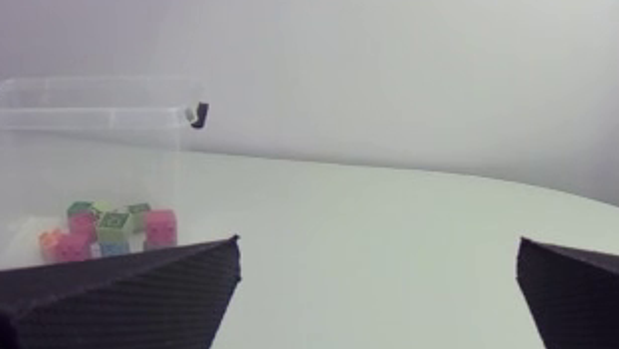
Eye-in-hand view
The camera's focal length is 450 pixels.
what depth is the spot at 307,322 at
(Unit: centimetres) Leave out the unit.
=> 39.3
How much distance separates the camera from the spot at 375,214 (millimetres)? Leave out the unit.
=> 613
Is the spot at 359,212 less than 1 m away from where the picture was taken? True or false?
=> True
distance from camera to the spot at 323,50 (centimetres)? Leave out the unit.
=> 75.4
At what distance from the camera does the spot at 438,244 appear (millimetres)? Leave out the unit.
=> 532
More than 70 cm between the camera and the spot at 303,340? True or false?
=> False
